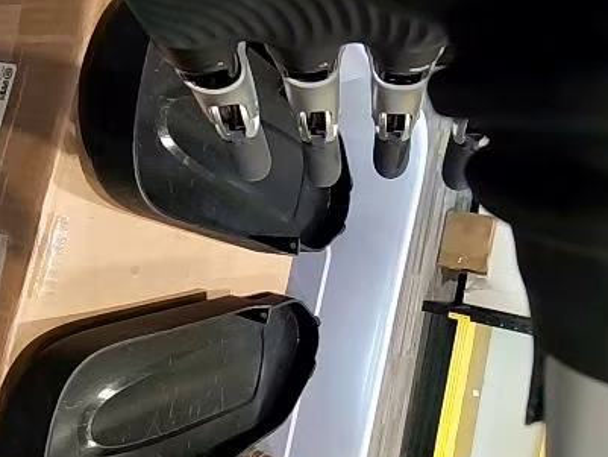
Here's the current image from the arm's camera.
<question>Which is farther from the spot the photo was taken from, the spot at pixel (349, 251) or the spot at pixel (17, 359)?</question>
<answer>The spot at pixel (349, 251) lies farther out.</answer>
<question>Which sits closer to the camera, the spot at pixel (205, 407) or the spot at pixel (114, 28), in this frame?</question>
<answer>The spot at pixel (114, 28) is closer.</answer>
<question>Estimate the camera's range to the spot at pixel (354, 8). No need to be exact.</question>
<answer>Close to 79mm.</answer>
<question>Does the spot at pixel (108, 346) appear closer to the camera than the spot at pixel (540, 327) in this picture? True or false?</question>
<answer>false</answer>
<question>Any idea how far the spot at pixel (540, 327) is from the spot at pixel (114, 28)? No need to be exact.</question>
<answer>Approximately 235mm.</answer>
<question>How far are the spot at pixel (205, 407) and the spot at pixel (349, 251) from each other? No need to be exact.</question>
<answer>Close to 207mm.</answer>
